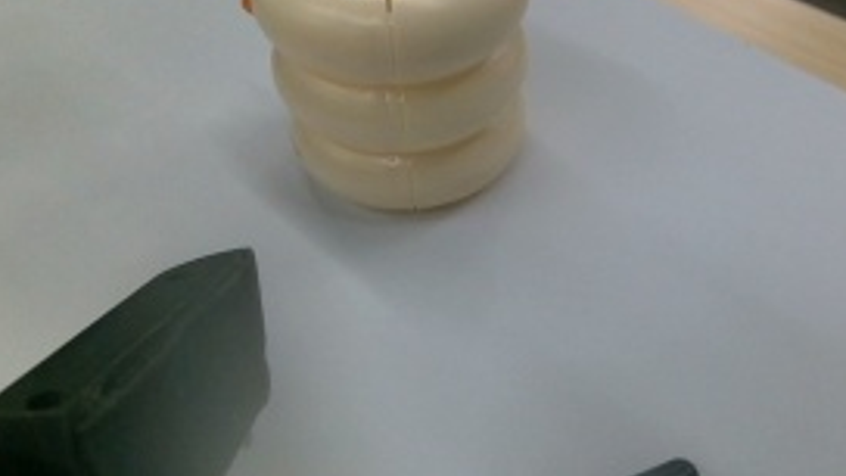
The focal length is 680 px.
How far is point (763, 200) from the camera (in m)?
0.293
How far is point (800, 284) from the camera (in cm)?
26.3
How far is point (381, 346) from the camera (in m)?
0.243
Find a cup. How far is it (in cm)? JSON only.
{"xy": [396, 54], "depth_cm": 22.3}
